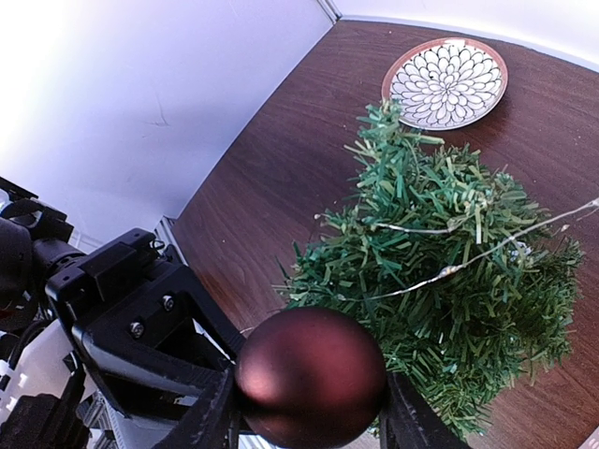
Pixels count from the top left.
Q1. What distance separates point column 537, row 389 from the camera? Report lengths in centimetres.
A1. ~24.1 cm.

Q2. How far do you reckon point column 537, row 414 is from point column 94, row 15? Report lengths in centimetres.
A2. ~94.3 cm.

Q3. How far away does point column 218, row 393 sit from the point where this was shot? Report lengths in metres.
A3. ~0.078 m.

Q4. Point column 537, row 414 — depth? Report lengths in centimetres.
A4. ~22.9 cm.

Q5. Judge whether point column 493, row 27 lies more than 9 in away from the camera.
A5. Yes.

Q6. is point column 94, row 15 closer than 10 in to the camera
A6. No.

